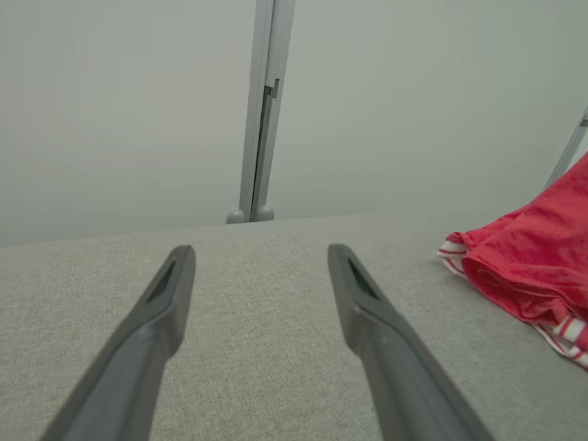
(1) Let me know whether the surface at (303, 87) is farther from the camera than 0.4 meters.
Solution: Yes.
